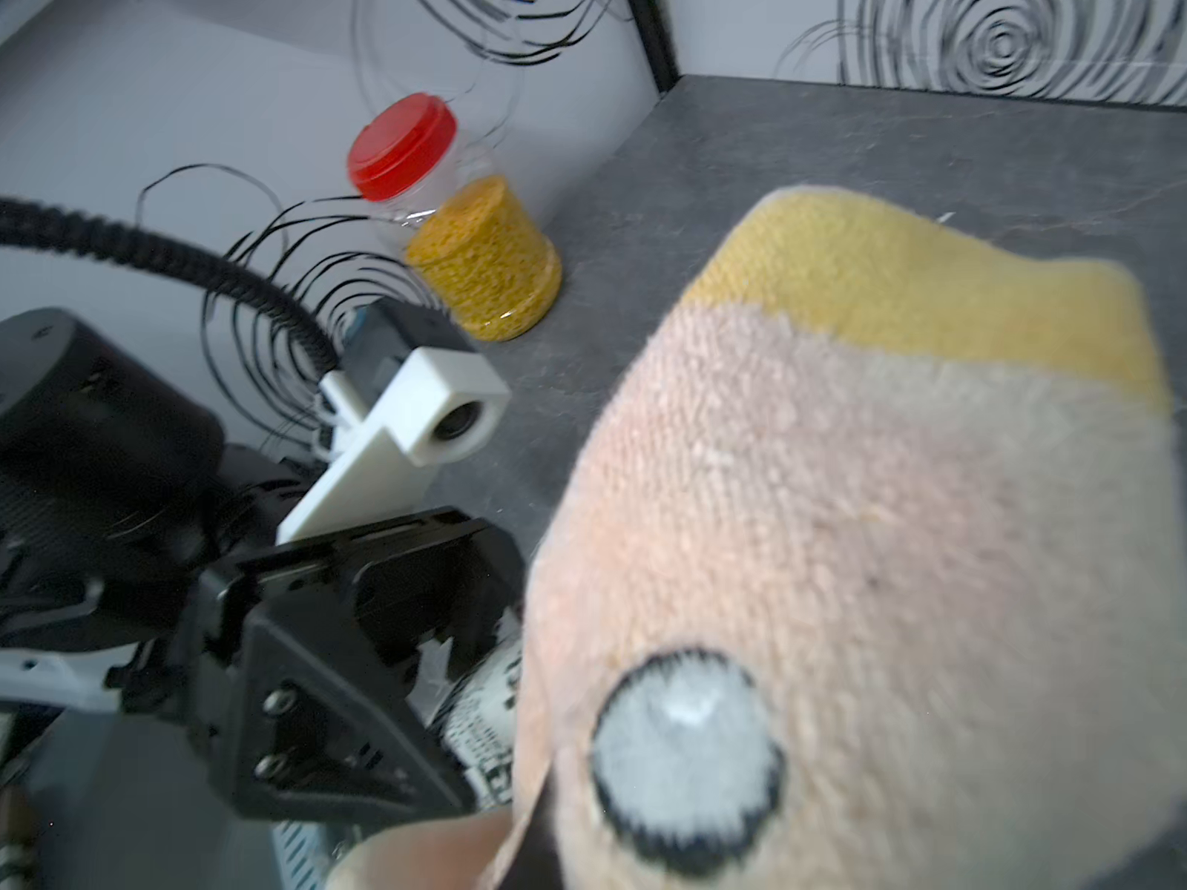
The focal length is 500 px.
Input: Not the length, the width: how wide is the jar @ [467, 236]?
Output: It measures about 12.2 cm.
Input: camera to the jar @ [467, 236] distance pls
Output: Roughly 47.2 cm.
